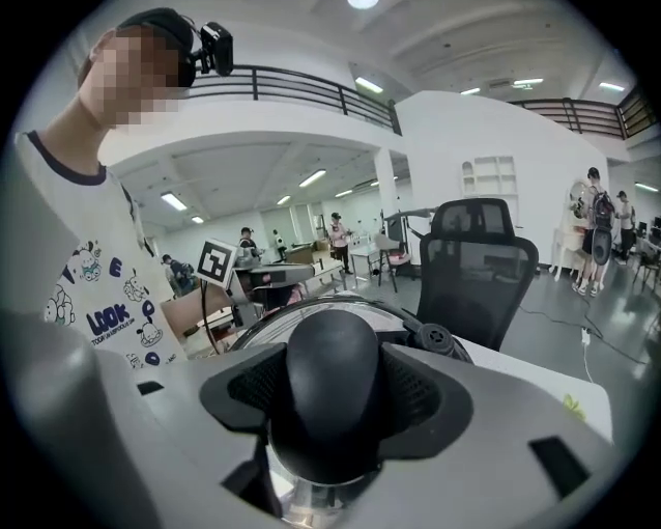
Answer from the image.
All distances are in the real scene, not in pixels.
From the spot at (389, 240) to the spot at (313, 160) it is 2.71 meters.
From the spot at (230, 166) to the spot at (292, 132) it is 1.59 meters.
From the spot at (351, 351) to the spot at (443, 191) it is 4.00 meters.
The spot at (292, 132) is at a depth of 1.74 meters.
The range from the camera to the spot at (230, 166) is 2.46 meters.
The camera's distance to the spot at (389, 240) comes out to 2.69 meters.
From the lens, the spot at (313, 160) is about 3.46 meters away.
